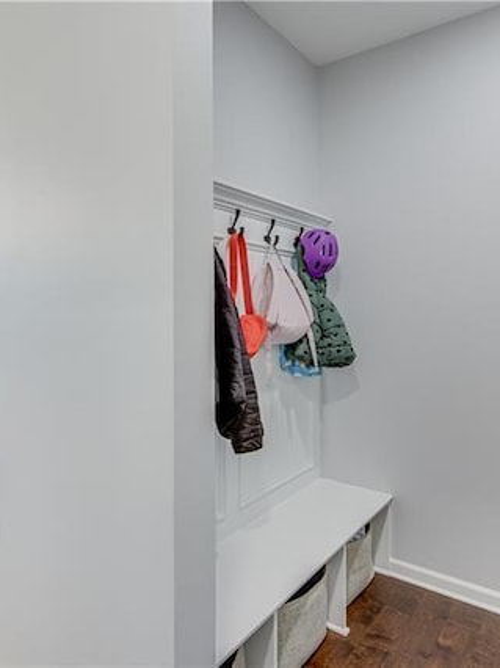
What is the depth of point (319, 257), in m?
2.322
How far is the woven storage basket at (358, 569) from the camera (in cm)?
217.2
